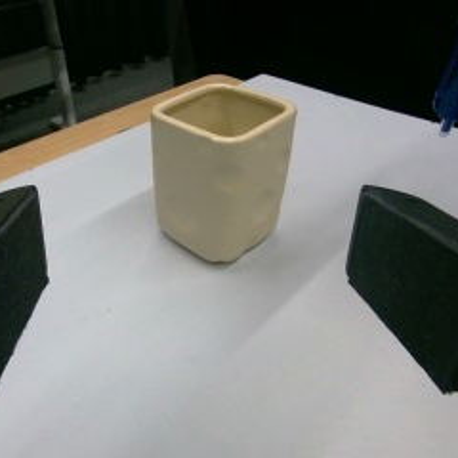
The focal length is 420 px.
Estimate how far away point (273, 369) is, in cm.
24.8
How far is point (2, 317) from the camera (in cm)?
8.3
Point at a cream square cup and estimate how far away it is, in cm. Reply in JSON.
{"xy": [222, 153], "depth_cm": 25.3}
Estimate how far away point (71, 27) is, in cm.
216.1
